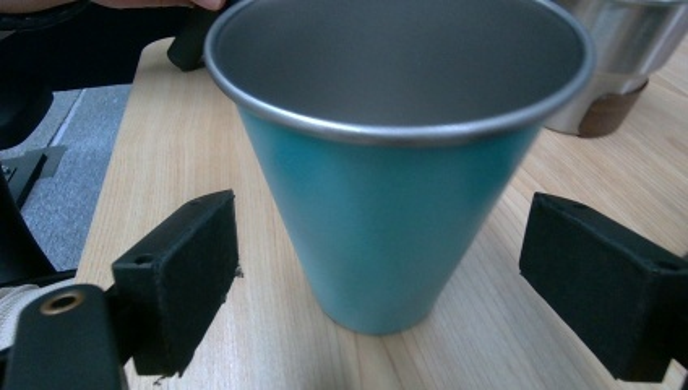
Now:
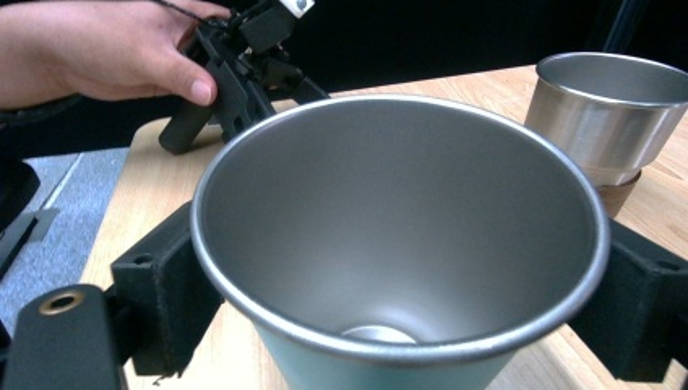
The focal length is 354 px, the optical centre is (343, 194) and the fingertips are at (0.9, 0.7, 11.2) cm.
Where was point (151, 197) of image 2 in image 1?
[164, 108]
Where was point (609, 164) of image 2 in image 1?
[617, 70]
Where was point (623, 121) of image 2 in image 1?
[638, 20]
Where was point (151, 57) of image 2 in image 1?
out of view
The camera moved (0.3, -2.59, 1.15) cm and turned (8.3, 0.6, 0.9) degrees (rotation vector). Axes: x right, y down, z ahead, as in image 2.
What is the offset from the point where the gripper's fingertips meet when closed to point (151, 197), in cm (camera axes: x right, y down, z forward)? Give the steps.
Same point in image 1: (164, 108)
Lens distortion: small
With the camera's turn undone = (164, 108) rotated by (-8.3, -0.6, -0.9) degrees = (163, 163)
Disparity in y = 163 - 197 = -34 px
Pixels from centre = 163 - 194 = -31 px
Depth = (focal length · move down - pixels from centre · move ahead) / disparity = (354 · (-2.59) - (-31) · 1.15) / (-34) = (-916.86 - (-35.65)) / (-34) = -881.21 / (-34) = 25.9 cm
Right of the camera = (x - centre x) · depth / focal length = (151 - 343) · 25.9 / 354 = -14.0 cm
Down from the camera = (y - centre y) · depth / focal length = (197 - 194) · 25.9 / 354 = 0.2 cm
Offset = (right, down, depth) - fingertips = (-14.0, 0.2, 25.9) - (0.9, 0.7, 11.2) = (-14.9, -0.5, 14.7) cm
Would the fingertips close on that exact spot? no
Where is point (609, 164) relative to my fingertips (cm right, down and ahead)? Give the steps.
Same point in image 1: (617, 70)
Lens distortion: small
With the camera's turn undone = (617, 70) rotated by (-8.3, -0.6, -0.9) degrees = (599, 122)
Disparity in y = 122 - 164 = -42 px
Pixels from centre = 122 - 194 = -72 px
Depth = (focal length · move down - pixels from centre · move ahead) / disparity = (354 · (-2.59) - (-72) · 1.15) / (-42) = (-916.86 - (-82.8)) / (-42) = -834.06 / (-42) = 19.9 cm
Right of the camera = (x - centre x) · depth / focal length = (609 - 343) · 19.9 / 354 = 15.0 cm
Down from the camera = (y - centre y) · depth / focal length = (164 - 194) · 19.9 / 354 = -1.7 cm
Offset = (right, down, depth) - fingertips = (15.0, -1.7, 19.9) - (0.9, 0.7, 11.2) = (14.1, -2.4, 8.7) cm
Would the fingertips close on that exact spot? no
